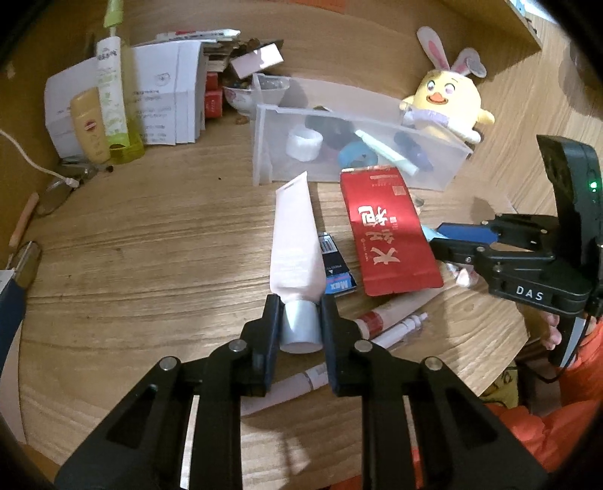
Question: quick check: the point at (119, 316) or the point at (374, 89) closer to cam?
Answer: point at (119, 316)

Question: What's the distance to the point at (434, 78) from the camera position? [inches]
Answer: 12.7

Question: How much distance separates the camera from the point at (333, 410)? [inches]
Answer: 4.0

